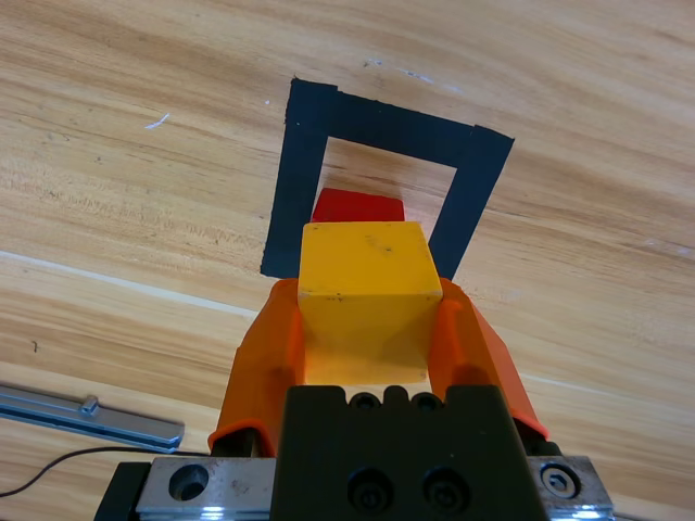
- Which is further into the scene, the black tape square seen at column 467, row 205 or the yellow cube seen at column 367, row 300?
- the black tape square
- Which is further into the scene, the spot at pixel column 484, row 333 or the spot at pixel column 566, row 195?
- the spot at pixel column 566, row 195
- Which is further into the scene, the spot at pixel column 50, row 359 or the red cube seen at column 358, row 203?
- the spot at pixel column 50, row 359
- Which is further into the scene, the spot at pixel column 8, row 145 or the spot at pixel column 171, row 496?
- the spot at pixel column 8, row 145
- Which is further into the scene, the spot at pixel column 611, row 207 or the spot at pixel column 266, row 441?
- the spot at pixel column 611, row 207
